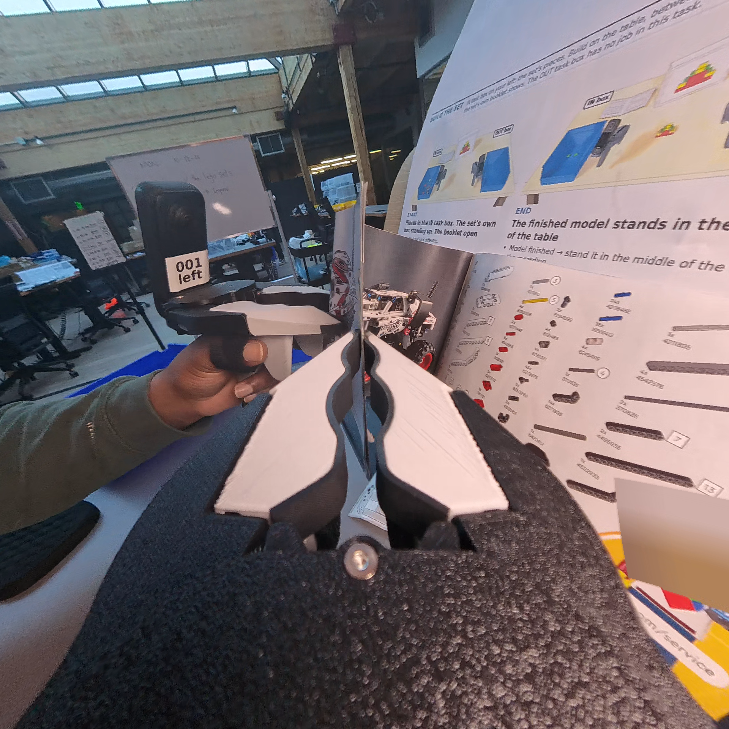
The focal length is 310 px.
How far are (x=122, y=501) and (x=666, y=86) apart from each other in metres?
0.681

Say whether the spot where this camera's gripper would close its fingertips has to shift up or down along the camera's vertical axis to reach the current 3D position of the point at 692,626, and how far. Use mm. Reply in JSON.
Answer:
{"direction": "down", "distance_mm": 106}

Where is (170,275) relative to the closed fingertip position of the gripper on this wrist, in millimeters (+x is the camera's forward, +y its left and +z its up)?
(93, 156, 58)

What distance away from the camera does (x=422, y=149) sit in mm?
276

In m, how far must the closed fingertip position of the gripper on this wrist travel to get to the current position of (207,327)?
0.123

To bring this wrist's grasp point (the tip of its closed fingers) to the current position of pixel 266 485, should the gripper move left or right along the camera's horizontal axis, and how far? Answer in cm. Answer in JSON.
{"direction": "left", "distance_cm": 2.2}

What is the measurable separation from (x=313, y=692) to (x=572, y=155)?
0.218 metres

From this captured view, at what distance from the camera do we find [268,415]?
87 millimetres

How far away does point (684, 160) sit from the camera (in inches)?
4.57

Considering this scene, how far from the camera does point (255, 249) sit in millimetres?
2799

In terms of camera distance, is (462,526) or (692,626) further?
(692,626)

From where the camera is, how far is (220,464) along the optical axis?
7.3 centimetres

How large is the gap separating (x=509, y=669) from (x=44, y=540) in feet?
2.004

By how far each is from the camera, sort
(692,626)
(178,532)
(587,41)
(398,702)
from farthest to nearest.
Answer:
(587,41) → (692,626) → (178,532) → (398,702)

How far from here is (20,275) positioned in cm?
340.0

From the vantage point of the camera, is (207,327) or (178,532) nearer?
(178,532)

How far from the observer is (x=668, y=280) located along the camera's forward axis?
11.8 centimetres

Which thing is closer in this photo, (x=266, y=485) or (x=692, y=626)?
(x=266, y=485)

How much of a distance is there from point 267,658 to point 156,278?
0.279 m

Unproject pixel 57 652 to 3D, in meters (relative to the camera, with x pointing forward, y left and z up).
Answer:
(0.305, 0.306, -0.287)

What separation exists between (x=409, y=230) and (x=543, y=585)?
0.287m

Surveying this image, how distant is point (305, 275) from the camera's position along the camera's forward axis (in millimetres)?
2649

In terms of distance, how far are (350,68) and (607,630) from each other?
20.670ft

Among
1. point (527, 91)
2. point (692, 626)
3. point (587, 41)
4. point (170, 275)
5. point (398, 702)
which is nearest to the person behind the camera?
point (398, 702)

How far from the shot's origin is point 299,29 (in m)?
4.203

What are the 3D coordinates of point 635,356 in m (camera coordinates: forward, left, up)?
(0.126, -0.111, 0.003)

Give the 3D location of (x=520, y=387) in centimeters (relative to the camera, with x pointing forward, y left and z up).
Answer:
(17.0, -8.7, -1.3)
